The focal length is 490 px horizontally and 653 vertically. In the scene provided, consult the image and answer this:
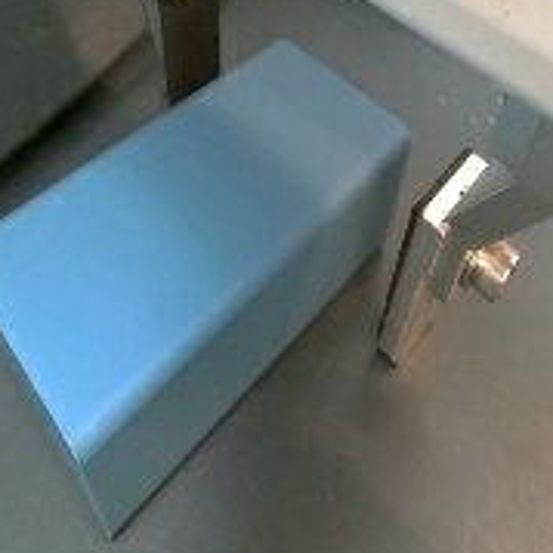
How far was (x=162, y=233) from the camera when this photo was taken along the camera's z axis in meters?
0.104

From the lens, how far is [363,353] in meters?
0.130

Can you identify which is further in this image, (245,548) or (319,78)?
(319,78)

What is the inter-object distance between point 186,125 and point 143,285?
0.137 ft

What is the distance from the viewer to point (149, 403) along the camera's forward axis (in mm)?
87

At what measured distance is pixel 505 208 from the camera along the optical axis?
100 millimetres

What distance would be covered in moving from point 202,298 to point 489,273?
0.213 feet

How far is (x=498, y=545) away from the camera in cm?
10.7

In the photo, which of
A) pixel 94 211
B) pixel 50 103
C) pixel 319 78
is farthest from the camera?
pixel 50 103

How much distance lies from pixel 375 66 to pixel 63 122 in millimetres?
124

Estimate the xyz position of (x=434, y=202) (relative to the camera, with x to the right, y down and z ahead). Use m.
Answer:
(0.035, -0.012, 0.110)

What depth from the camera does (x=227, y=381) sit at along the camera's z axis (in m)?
0.109

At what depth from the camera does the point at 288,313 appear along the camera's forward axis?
0.118 metres

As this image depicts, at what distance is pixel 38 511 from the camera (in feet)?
0.334

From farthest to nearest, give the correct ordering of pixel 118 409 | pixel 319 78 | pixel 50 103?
pixel 50 103, pixel 319 78, pixel 118 409

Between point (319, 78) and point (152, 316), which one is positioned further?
point (319, 78)

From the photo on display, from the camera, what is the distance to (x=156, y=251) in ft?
0.332

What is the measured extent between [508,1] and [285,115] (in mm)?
72

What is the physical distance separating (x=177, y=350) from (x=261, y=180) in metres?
0.039

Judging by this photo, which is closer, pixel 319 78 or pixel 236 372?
pixel 236 372

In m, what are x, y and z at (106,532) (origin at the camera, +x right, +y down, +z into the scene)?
(-0.036, 0.041, 0.098)

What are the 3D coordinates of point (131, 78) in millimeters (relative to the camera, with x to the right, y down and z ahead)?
(-56, -57, 187)
